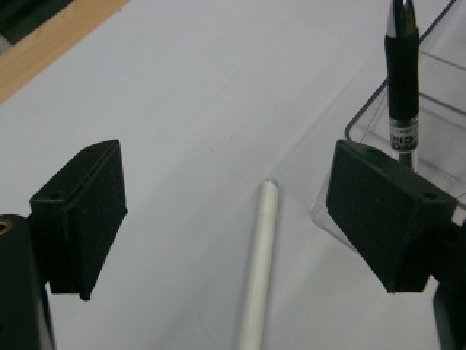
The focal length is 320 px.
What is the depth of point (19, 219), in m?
0.074
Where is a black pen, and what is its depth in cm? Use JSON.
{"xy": [404, 32], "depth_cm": 11.5}
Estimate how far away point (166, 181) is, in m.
0.251
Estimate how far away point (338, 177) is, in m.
0.103
